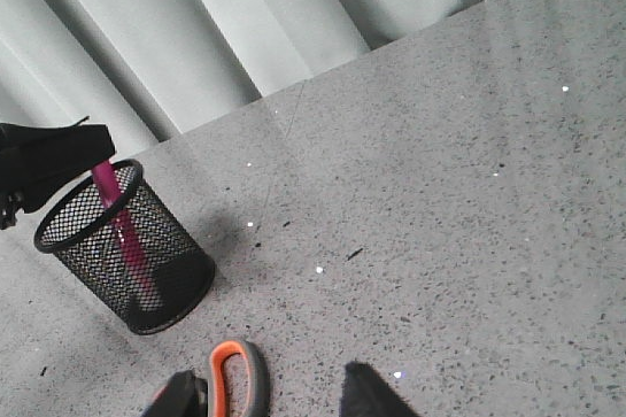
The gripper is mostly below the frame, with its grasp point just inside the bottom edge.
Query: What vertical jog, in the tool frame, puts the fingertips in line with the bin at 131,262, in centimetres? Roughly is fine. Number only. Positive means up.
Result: -7
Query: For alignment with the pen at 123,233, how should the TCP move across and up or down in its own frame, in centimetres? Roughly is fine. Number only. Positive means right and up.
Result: -10, -5
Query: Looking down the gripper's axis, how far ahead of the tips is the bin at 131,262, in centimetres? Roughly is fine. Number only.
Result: 26
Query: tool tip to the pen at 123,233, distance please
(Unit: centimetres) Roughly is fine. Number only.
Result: 28
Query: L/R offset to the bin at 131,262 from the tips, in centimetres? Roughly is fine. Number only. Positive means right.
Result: -9
